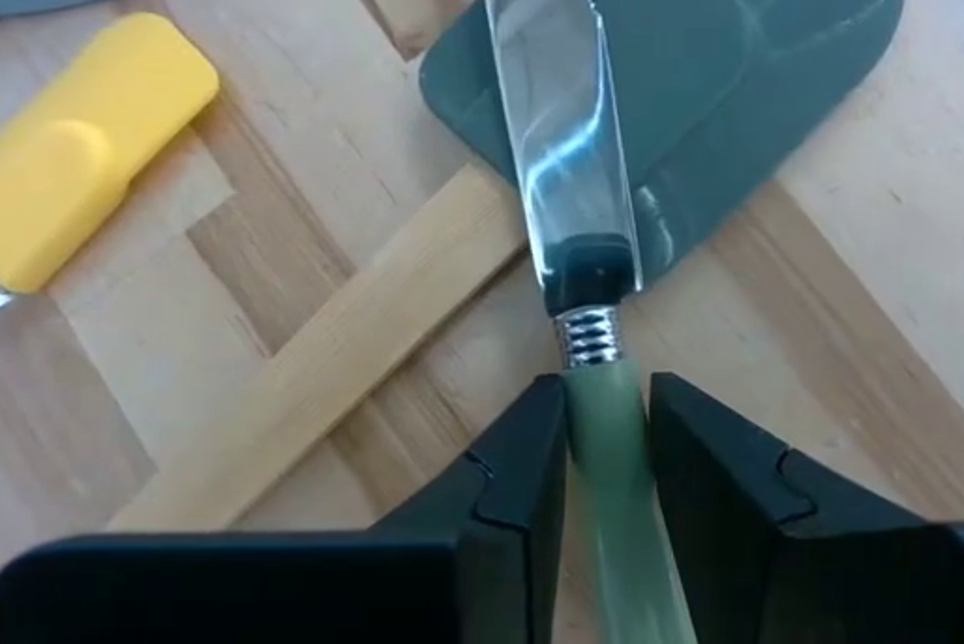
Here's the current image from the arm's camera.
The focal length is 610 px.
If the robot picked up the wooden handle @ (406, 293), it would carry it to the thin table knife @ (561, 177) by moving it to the right in the frame.
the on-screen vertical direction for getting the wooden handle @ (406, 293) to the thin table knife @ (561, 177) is up
